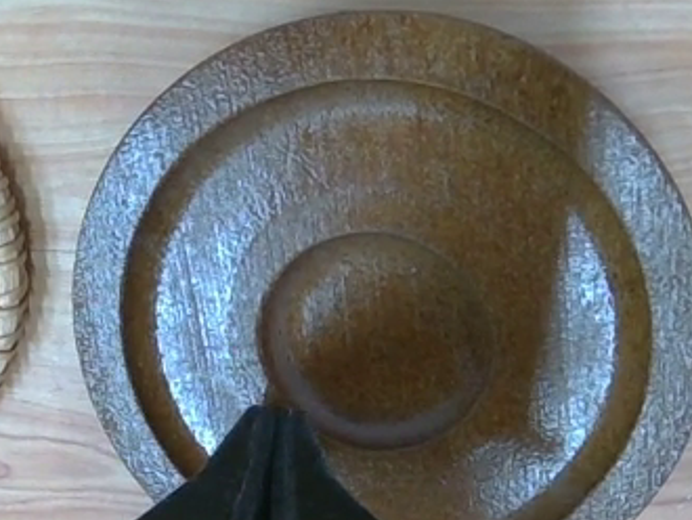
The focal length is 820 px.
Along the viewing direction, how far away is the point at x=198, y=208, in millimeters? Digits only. 140
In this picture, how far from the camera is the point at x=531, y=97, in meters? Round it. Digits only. 0.12
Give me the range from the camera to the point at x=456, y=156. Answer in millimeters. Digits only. 131
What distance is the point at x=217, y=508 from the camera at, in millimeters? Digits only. 94
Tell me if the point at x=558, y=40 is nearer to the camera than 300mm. yes
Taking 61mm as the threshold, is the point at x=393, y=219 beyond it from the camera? yes
